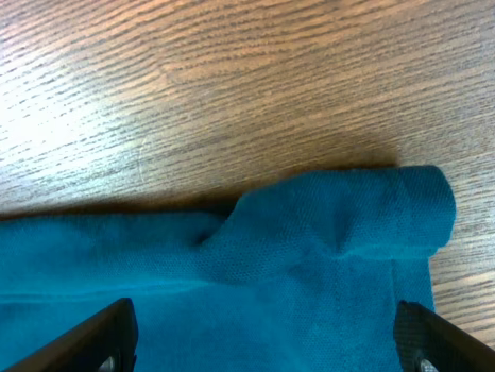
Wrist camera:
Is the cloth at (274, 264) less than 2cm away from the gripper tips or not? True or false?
False

